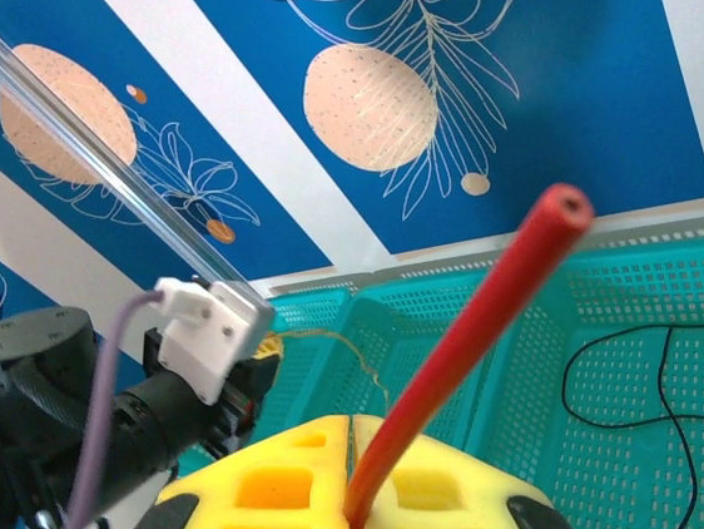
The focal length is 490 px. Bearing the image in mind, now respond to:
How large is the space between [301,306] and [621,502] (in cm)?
58.3

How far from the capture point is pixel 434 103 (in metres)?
0.542

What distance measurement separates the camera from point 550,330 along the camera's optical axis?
60.7 centimetres

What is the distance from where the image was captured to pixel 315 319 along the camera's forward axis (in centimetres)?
91.7

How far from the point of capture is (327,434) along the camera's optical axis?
83 millimetres

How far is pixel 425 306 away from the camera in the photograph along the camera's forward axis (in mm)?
734

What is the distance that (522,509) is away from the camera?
6.2cm

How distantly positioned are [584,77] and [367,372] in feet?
1.623

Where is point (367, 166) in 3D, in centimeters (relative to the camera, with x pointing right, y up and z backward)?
(2.1, 13.0, -65.1)

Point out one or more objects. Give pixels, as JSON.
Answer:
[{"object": "red wire", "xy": [474, 327]}]

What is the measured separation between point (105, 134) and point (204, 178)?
192 mm

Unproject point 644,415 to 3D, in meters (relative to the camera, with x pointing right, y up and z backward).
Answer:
(0.306, -0.158, -0.514)

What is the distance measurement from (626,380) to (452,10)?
1.422 ft

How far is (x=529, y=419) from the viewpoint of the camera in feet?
1.788

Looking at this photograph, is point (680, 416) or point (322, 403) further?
point (322, 403)

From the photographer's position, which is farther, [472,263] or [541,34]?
[472,263]

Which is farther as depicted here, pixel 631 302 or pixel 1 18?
pixel 1 18

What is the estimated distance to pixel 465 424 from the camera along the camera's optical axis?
0.510 m
